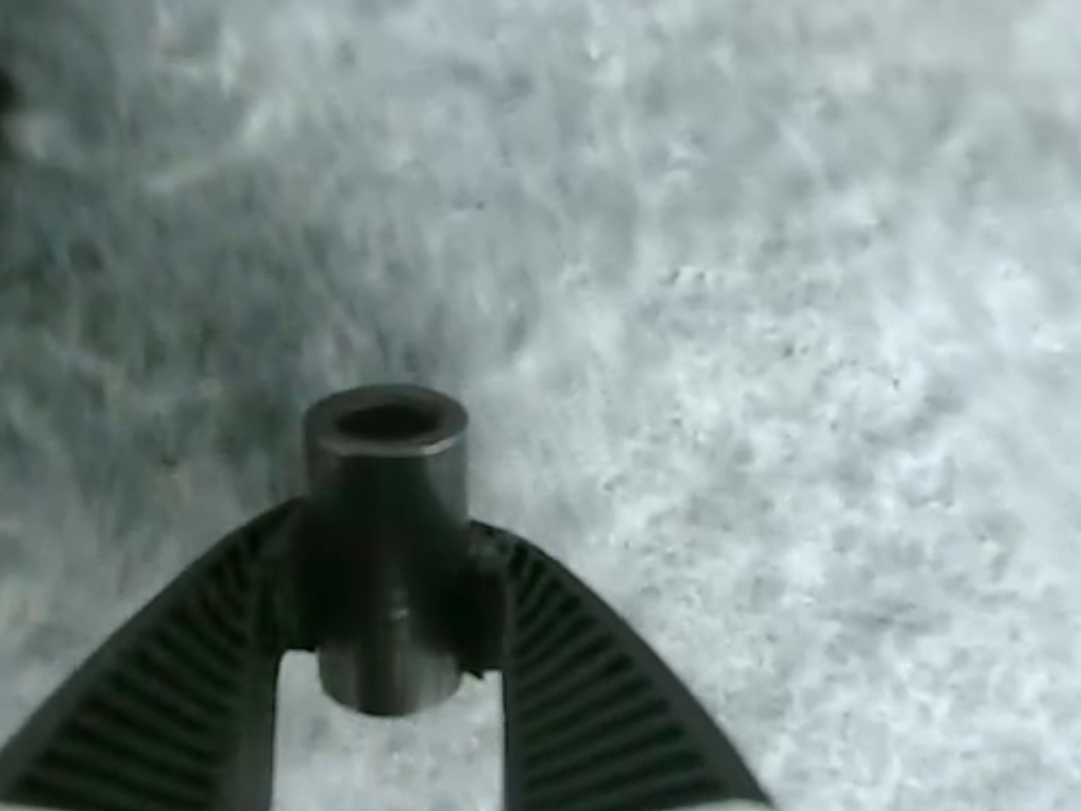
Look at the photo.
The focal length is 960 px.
Q: Does the black sleeve measure less than 30 mm from side to side?
a: Yes
b: No
A: a
Q: Length of the black sleeve?
a: 39 mm
b: 20 mm
A: a
